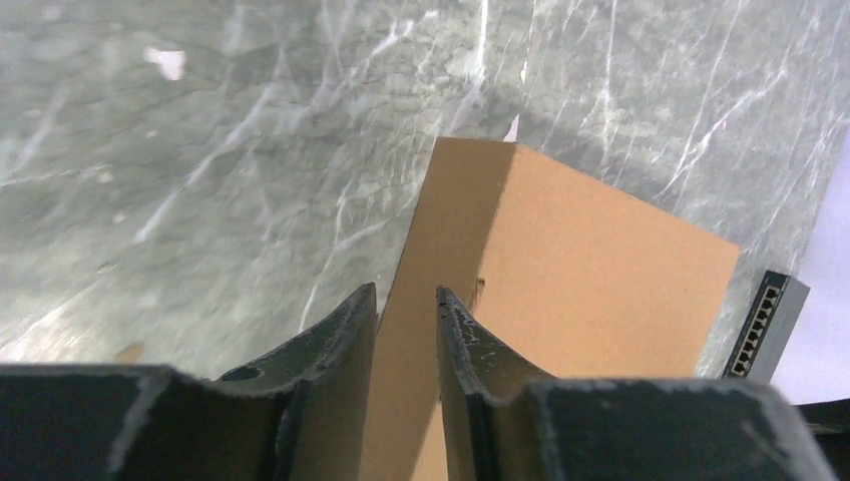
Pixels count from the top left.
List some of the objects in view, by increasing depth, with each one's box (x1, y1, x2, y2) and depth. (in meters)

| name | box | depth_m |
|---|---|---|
| brown cardboard box | [360, 138, 739, 481] | 0.226 |
| black power strip | [723, 271, 810, 383] | 0.534 |

